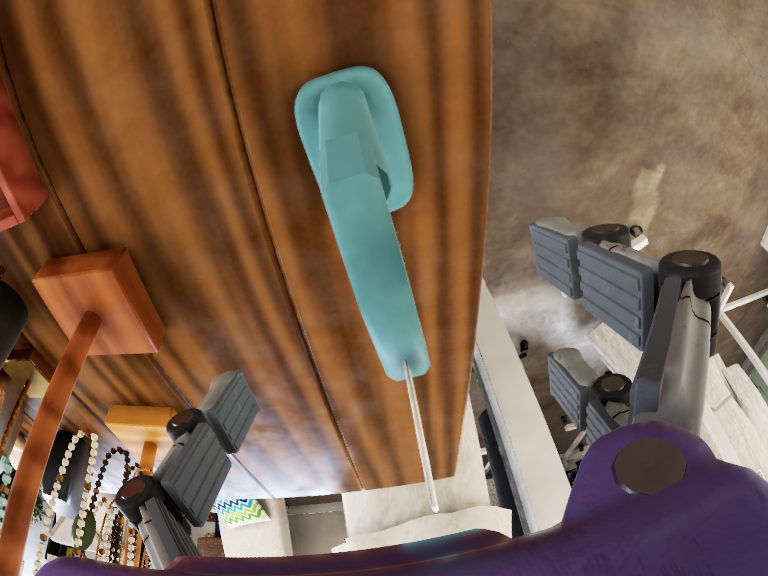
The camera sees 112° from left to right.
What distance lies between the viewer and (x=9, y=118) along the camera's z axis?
19.3 centimetres

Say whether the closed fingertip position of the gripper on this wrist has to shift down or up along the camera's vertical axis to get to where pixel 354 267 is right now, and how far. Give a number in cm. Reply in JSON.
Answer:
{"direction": "up", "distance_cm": 3.5}

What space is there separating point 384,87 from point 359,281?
15.4 cm

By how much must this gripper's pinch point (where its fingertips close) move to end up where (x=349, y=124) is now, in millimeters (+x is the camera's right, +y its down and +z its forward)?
(-20, -107, 35)

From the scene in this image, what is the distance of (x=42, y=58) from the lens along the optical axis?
0.592 ft

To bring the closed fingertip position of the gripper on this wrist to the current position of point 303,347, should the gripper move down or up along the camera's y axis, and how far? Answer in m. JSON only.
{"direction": "down", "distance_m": 0.037}

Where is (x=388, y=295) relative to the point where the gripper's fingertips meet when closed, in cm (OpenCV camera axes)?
(-0.1, -2.5, 0.9)

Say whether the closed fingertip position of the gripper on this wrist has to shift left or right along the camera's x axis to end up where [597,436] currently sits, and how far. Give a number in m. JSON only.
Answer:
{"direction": "right", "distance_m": 0.066}

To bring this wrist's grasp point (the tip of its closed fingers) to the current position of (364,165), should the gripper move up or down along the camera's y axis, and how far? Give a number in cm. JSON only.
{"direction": "up", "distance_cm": 7.3}

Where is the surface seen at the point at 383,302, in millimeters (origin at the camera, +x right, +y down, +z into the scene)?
(0, 6, 155)

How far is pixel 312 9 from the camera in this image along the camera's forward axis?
20.8cm

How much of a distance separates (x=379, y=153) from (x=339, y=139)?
2.1 cm

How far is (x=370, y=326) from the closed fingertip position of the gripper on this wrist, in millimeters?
24

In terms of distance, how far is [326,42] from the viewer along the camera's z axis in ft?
0.74

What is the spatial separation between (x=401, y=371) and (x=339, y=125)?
123 millimetres

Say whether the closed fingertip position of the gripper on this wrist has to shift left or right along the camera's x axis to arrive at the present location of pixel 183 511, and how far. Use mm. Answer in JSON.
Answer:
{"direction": "left", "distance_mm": 62}

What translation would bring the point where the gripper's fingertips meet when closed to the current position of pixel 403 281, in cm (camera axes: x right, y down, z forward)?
(0.4, -3.0, 1.0)

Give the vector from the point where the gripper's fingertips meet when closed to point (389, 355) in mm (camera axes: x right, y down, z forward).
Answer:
(-1, 3, 31)

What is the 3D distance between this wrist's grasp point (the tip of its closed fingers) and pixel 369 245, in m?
0.04

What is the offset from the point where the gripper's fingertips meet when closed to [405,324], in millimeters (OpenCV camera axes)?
(6, -12, 19)
